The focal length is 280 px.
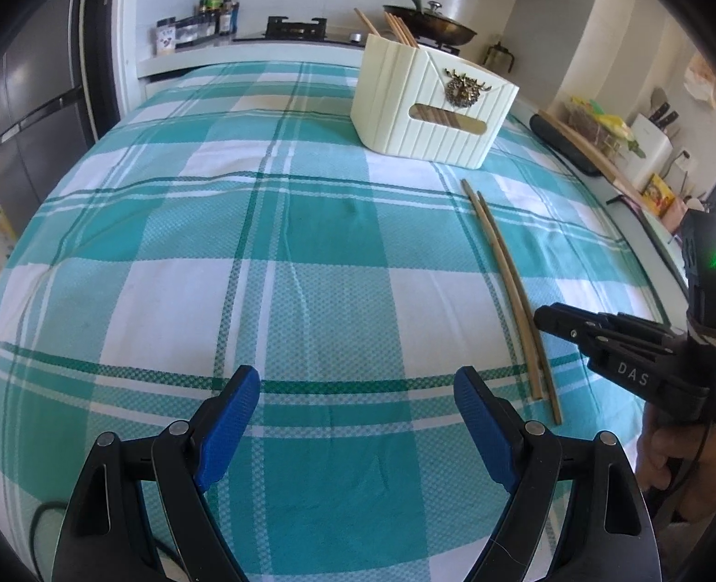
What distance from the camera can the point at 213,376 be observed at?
123mm

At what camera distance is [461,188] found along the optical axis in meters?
0.270

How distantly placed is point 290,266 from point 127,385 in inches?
4.71

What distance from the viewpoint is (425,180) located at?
0.262m

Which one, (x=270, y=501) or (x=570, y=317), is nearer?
(x=270, y=501)

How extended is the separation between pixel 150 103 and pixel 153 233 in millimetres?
382

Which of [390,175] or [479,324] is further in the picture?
[390,175]

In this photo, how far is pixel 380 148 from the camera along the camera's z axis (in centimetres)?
27.2

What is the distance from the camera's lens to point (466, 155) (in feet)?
0.943

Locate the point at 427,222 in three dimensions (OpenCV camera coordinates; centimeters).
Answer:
(5.6, -5.5, 22.2)

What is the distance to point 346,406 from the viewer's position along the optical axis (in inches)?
5.10

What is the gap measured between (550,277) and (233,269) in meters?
0.262

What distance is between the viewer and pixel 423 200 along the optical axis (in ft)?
0.790

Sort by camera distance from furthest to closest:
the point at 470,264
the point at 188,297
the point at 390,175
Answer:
the point at 390,175
the point at 470,264
the point at 188,297

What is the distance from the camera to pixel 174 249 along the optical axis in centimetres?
15.9

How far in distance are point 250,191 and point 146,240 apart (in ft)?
0.292

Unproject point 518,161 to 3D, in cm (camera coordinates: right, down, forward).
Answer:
(26.2, -21.1, 37.7)

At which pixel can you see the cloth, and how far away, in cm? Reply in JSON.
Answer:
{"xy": [284, 246], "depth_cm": 17.8}
